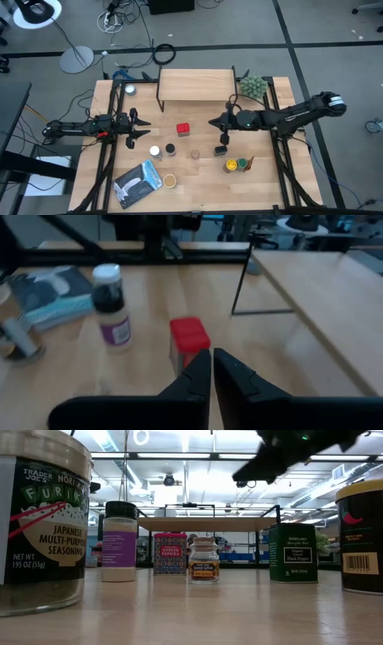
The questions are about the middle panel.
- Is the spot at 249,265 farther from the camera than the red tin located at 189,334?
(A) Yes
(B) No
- (A) Yes
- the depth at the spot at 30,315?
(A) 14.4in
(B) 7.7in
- (A) 14.4in
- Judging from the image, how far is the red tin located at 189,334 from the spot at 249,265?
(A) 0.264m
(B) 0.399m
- (B) 0.399m
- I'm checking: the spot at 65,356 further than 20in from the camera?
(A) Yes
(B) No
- (B) No
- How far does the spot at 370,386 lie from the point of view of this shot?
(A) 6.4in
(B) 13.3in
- (A) 6.4in
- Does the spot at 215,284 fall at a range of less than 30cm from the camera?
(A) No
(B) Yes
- (A) No
